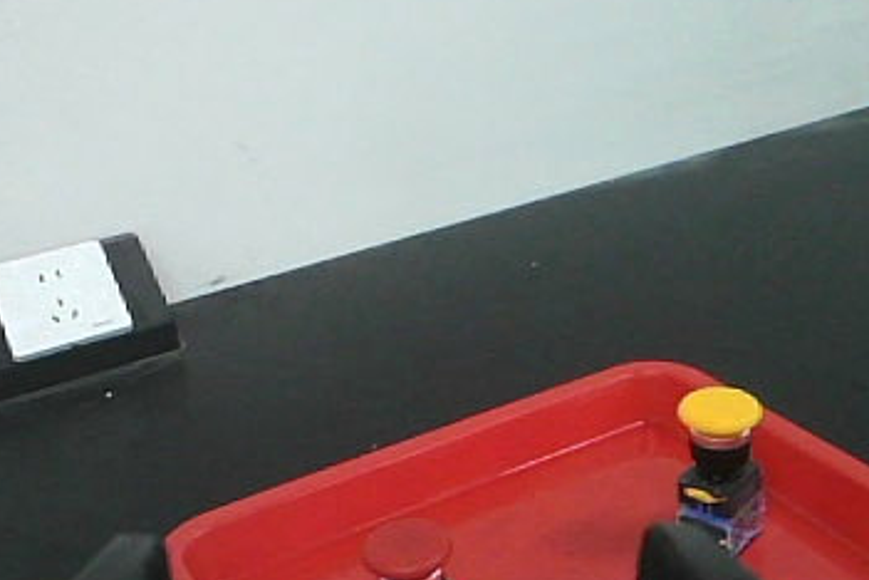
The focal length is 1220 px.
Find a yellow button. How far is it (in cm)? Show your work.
Pixel: (719, 410)
Opposite edges: (679, 413), (763, 413)
Span in the image = 763 - 679 = 84 px
Real span: about 3.9 cm
Distance from the camera = focal length * real span / span in the image = 1220 * 3.9 / 84 = 56.6 cm
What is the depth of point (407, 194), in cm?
104.9
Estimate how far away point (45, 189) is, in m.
0.918
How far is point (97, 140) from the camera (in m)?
0.922
